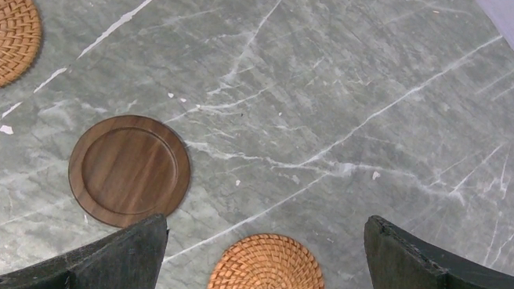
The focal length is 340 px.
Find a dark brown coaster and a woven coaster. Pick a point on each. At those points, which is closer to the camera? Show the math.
Dark brown coaster: pixel (129, 167), depth ≈ 26.9 cm
Woven coaster: pixel (266, 288), depth ≈ 29.7 cm
Depths: 26.9 < 29.7
Closer to the camera: dark brown coaster
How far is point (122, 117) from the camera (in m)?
0.269
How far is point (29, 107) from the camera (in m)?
0.255
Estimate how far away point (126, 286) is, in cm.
11.1
